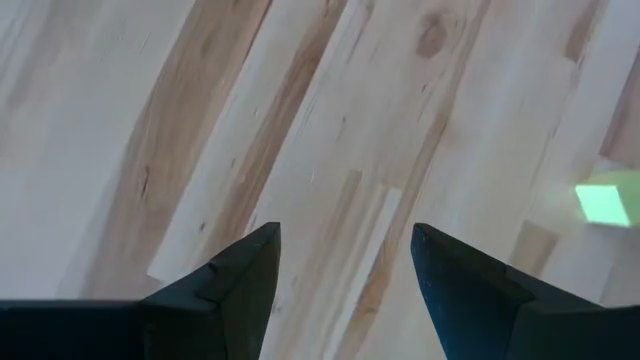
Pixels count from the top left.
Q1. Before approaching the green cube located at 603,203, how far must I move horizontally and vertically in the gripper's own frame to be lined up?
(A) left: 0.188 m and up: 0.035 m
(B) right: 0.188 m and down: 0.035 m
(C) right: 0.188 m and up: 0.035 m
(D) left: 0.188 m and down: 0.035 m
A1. B

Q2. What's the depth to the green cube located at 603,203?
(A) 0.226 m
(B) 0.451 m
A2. A

